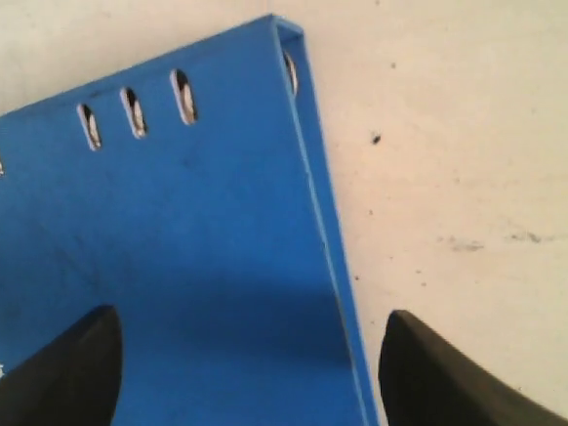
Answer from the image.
To center the gripper on the blue binder at (162, 192), go left or right?
left
how far is the blue binder at (162, 192) off the gripper line vertically in the hand cam
Measure in m.
up 0.025 m
Looking at this photo, what's the depth of the blue binder at (162, 192)? Measure in m.
0.152 m
